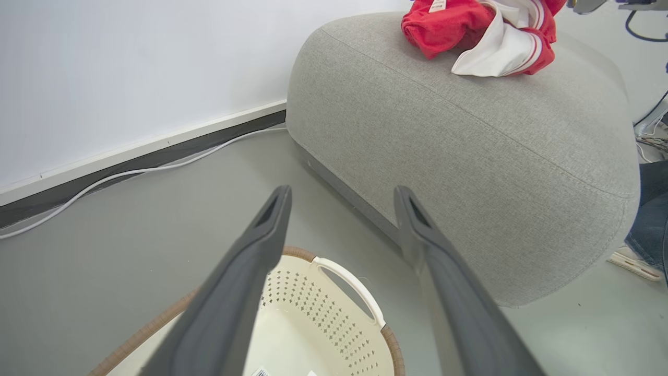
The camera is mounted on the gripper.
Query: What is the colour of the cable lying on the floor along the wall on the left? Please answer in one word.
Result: White
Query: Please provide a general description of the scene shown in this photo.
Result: Two gripper fingers extend over a perforated laundry-style basket standing on a smooth floor. Beyond it is a rounded, upholstered seat with fabric items resting on top, next to a plain wall. A cable runs along the base of the wall, and part of a person's clothing is visible at the right edge.
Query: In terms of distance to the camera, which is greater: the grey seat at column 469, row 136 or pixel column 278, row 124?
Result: Pixel column 278, row 124.
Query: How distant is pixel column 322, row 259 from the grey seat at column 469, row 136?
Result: Around 228 millimetres.
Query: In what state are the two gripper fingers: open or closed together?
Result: Open, with a gap between them.
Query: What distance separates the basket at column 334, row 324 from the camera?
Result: Around 336 millimetres.
